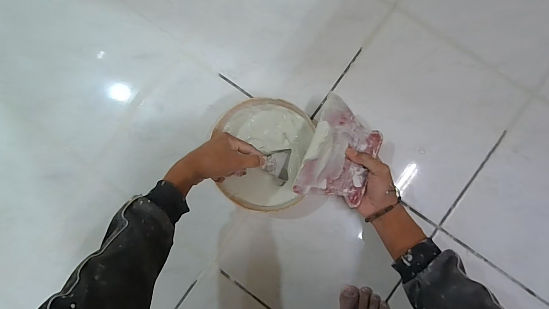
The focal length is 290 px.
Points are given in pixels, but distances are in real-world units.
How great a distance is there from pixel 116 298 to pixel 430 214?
498 millimetres

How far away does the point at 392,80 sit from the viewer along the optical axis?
21.25 inches

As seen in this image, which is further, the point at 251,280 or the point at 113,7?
the point at 113,7

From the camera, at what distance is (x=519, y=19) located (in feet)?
1.737

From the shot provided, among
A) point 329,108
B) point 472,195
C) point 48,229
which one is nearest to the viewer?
point 329,108

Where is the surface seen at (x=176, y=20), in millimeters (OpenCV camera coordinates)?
(-199, -274, 582)

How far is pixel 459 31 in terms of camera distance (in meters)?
0.538

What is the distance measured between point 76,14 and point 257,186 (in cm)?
52.9

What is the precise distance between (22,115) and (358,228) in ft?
2.387

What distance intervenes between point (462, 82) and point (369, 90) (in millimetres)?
164

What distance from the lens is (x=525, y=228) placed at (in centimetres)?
50.3

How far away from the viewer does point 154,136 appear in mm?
561

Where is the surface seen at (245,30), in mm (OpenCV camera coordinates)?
(-57, -247, 571)

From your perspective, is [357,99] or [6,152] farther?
[6,152]

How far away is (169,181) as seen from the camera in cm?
38.9

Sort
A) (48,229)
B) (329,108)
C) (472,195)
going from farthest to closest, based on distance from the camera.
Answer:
(48,229), (472,195), (329,108)

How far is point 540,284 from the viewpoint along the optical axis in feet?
1.619

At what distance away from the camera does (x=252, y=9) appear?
572mm

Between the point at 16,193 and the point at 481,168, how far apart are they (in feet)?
3.048

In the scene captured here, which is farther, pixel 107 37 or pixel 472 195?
pixel 107 37

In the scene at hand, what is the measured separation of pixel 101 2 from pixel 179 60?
0.217 m

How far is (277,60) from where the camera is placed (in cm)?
56.4

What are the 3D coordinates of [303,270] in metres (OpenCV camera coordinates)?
(0.054, 0.215, 0.529)
